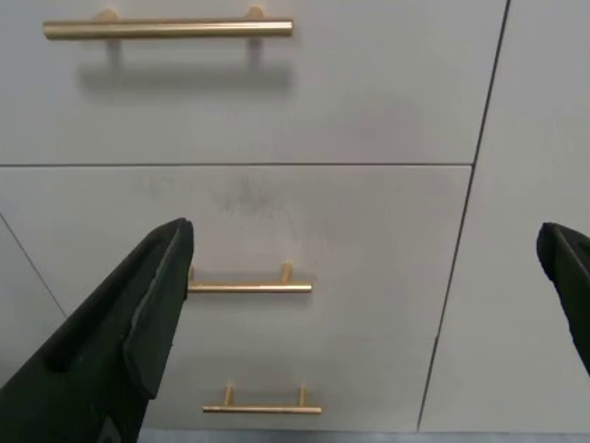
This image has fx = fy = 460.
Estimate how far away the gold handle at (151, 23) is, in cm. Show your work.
Actual span ~ 13.7 cm
Edges: (42, 25), (292, 21)
Span in pixels = sqrt((292 - 42)**2 + (25 - 21)**2) = 250 px
Distance from the camera = focal length * actual span / span in pixels = 460 * 13.7 / 250 = 25.2 cm
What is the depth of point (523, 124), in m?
0.300
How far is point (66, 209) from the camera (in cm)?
36.5
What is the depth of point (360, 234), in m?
0.376
